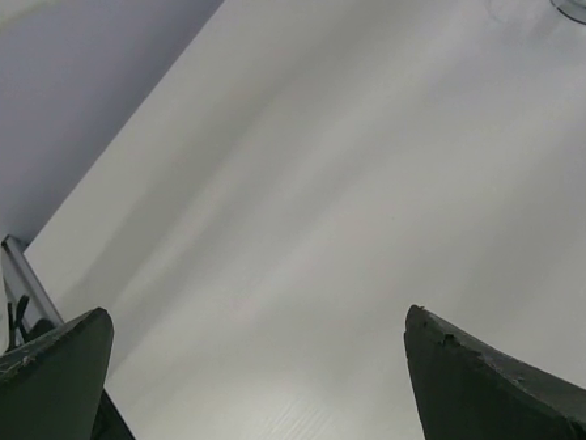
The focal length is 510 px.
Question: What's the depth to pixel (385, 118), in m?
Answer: 0.512 metres

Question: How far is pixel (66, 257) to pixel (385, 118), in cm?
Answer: 44.6 centimetres

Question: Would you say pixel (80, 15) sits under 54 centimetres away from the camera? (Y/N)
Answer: N

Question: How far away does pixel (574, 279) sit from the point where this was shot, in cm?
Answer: 36.0 centimetres

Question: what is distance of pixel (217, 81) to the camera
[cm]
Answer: 67.8 centimetres

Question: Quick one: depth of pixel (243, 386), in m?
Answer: 0.445 metres

